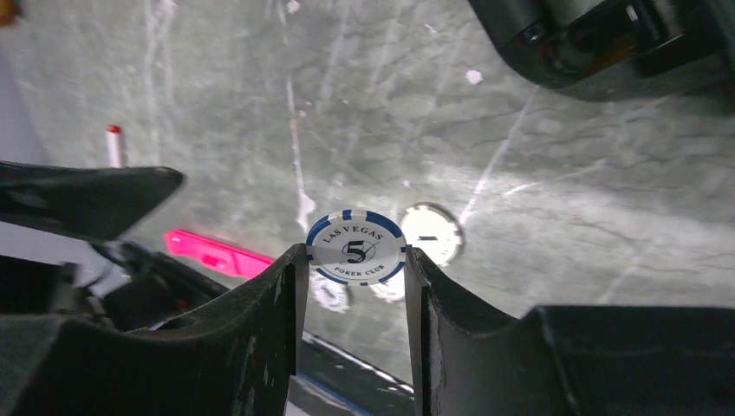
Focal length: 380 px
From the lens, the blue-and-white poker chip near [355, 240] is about 14 cm away.
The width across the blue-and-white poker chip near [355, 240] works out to 4 cm.
